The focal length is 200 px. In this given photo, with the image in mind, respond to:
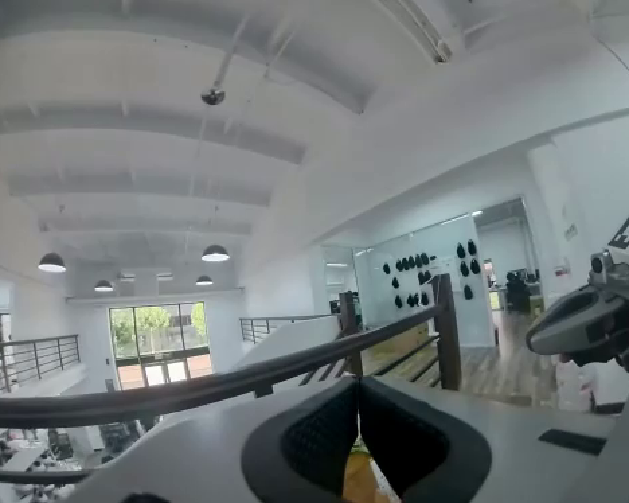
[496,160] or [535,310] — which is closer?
[496,160]

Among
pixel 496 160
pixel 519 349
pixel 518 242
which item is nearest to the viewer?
pixel 496 160

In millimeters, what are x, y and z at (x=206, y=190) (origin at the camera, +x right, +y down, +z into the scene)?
(-2174, -1238, 3959)

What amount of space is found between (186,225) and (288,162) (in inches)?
118.18

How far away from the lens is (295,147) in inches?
132.76

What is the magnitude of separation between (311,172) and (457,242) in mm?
2791

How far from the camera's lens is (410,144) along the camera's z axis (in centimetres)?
184.9

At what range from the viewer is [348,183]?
2589mm

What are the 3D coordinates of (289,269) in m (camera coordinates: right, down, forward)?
(-0.513, 0.365, 4.192)

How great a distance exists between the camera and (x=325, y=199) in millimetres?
2970

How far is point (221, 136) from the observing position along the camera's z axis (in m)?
2.812

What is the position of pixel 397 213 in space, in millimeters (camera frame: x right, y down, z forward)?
(1633, -806, 3864)

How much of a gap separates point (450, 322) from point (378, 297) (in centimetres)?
296.9

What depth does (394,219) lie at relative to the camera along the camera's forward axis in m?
3.949

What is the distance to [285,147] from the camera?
335.5 cm

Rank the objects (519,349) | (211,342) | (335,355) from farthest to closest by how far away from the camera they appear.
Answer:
(211,342), (519,349), (335,355)

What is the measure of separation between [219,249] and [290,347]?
2.366 m

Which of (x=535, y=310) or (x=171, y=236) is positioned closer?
(x=535, y=310)

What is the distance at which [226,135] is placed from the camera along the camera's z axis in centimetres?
285.3

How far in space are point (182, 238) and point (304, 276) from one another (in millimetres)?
3763

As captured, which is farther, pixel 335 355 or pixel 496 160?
pixel 496 160

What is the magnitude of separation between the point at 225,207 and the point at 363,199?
3.388 meters

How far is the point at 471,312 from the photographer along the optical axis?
268.6 cm
